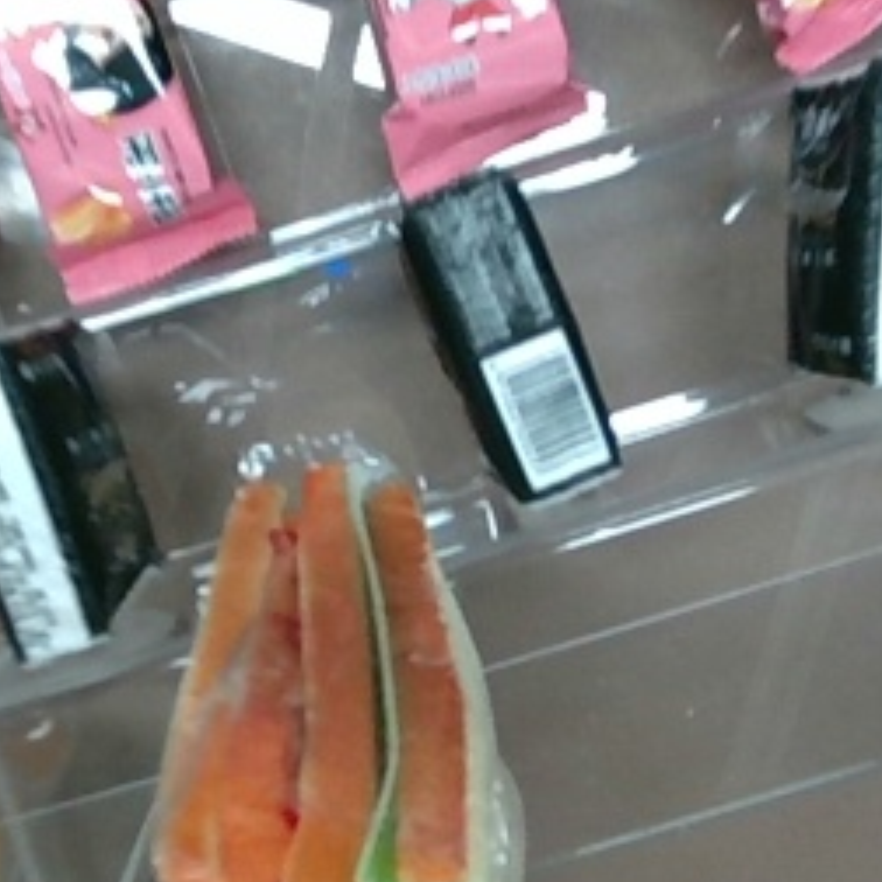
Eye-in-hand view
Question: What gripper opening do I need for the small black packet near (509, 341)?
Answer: Something like 30 mm.

